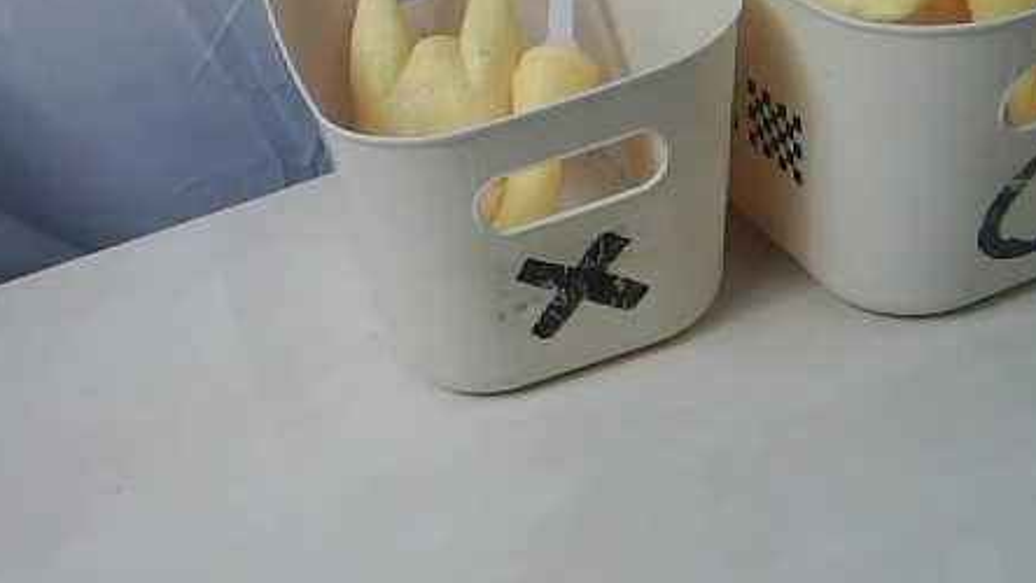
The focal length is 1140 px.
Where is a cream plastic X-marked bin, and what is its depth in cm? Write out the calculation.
Position in the image: (488, 308)
Edge pixels: (339, 172), (726, 172)
Size in pixels = 726 − 339 = 387 px
Real size ≈ 16.2 cm
Distance = focal length × real size ÷ size in pixels = 1140 × 16.2 ÷ 387 = 47.7 cm
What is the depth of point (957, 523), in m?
0.437
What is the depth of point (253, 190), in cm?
86.4
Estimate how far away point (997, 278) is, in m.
0.507
